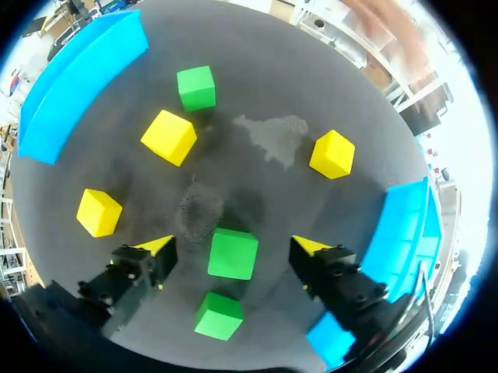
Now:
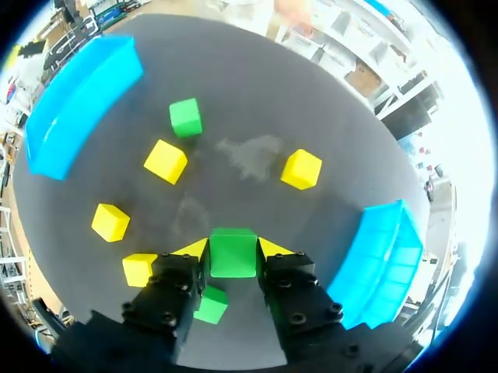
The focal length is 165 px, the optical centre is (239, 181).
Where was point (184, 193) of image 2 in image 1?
[191, 178]
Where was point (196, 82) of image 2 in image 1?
[208, 56]
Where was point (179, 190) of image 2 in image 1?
[185, 174]
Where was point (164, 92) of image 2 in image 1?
[172, 65]
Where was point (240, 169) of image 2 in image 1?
[261, 152]
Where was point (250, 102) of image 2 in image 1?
[270, 78]
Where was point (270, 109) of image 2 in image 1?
[293, 88]
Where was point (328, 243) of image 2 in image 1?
[355, 242]
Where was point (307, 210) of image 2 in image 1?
[336, 203]
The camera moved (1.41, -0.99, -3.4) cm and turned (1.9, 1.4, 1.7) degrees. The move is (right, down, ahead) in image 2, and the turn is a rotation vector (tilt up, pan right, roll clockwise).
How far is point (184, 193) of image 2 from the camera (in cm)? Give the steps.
In image 1: (191, 178)
Lens distortion: small
With the camera's turn undone = (191, 178) rotated by (-1.9, -1.4, -1.7) degrees = (187, 185)
Shift in y = 185 − 193 = -8 px, too small to triangulate
Estimated depth ≈ 16.6 cm
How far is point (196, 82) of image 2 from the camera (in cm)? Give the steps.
In image 1: (208, 56)
Lens distortion: too large to triangulate
Estimated depth ≈ 19.4 cm
